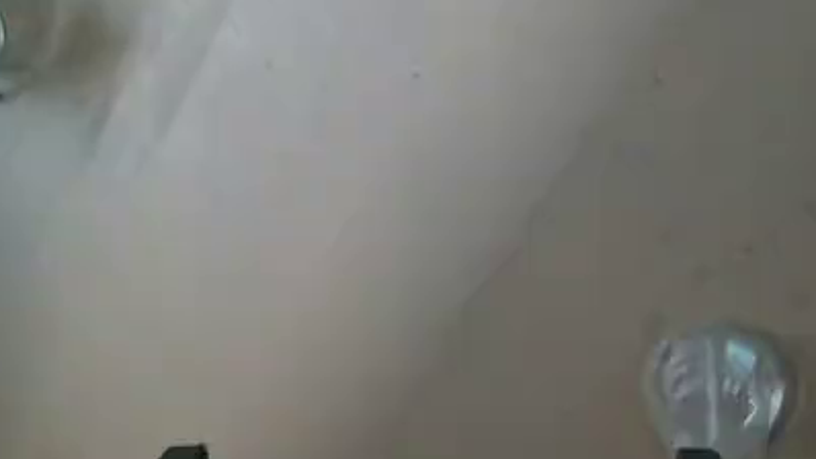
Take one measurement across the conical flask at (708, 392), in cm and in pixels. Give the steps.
Actual size ≈ 9.2 cm
Edge pixels: (647, 363), (780, 427)
Size in the image = sqrt((780 - 647)^2 + (427 - 363)^2) = 148 px
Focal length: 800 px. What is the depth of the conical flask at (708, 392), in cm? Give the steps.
Depth = focal length * actual size / size in the image = 800 * 9.2 / 148 = 49.7 cm
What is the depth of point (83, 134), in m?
0.603
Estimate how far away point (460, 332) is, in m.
0.549
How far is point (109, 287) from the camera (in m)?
0.620
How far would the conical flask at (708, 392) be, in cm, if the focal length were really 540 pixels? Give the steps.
Depth = focal length * actual size / size in the image = 540 * 9.2 / 148 = 33.6 cm
